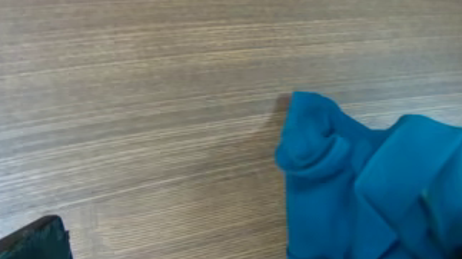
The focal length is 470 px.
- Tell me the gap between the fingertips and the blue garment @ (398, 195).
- Around 0.298 meters, I'd say.
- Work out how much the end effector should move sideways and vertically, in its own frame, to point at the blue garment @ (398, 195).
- The gripper should go 0.081 meters to the right and 0.180 meters down.
